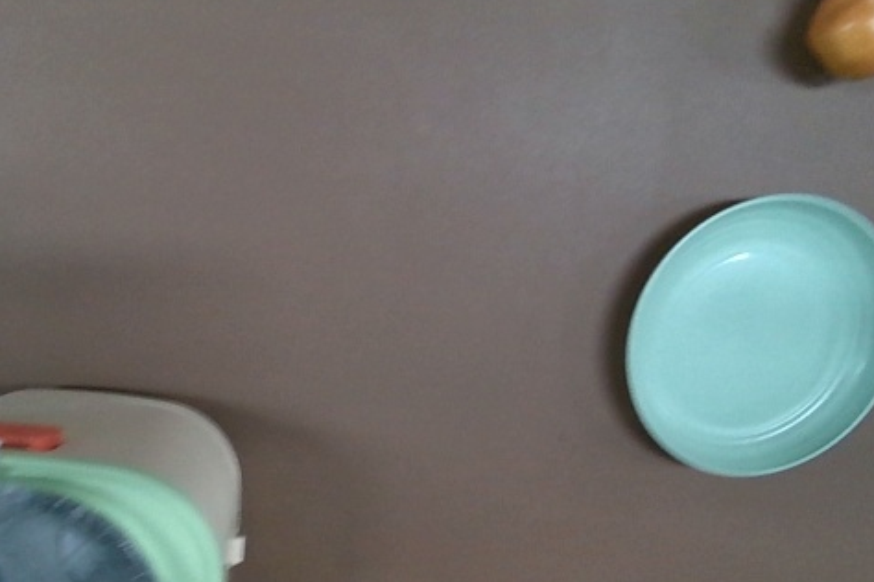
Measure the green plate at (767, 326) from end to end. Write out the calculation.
Real size ≈ 20.3 cm
Edges: (658, 442), (873, 227)
Apparent size = √((873 - 658)² + (442 - 227)²) = 304 px
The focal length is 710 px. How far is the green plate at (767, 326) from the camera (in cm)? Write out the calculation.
Distance = focal length × real size / apparent size = 710 × 20.3 / 304 = 47.4 cm
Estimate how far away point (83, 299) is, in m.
0.470
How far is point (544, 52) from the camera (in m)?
0.450
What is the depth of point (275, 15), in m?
0.432
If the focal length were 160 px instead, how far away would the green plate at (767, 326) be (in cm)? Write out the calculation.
Distance = focal length × real size / apparent size = 160 × 20.3 / 304 = 10.7 cm
